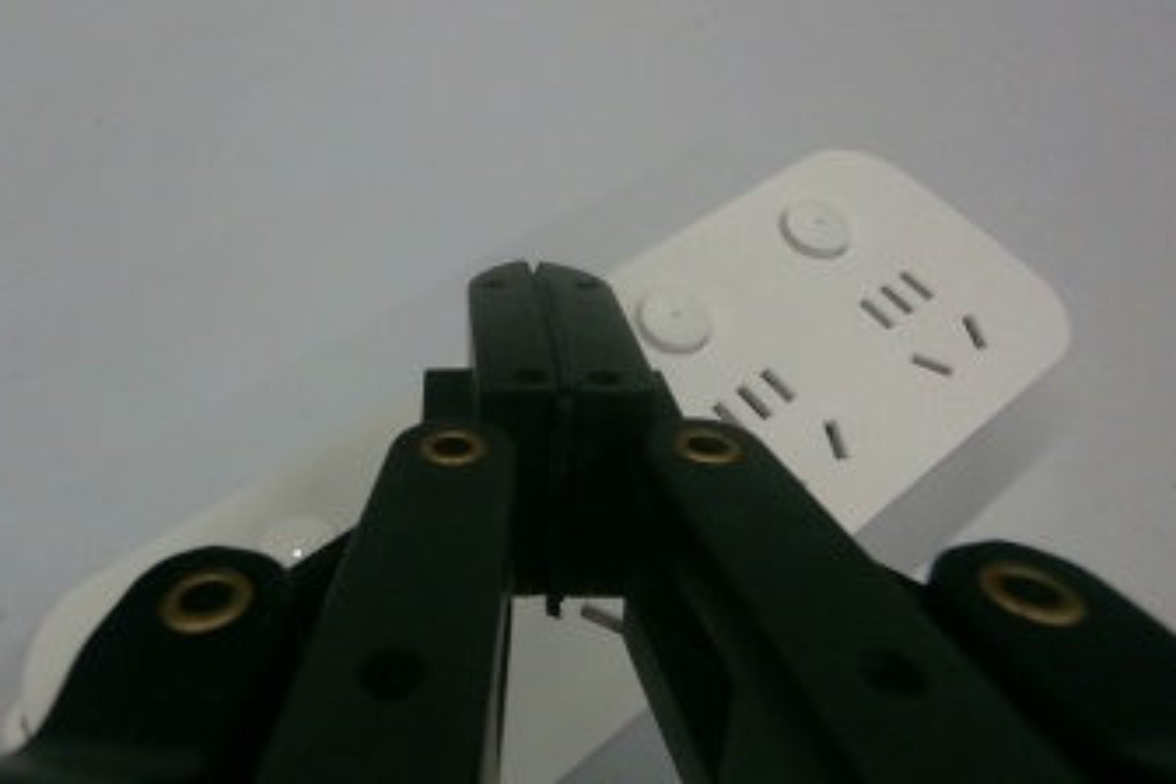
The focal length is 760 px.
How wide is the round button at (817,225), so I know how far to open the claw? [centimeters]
1.5 cm

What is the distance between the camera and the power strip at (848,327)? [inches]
6.1 in

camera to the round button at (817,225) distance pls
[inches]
6.5 in

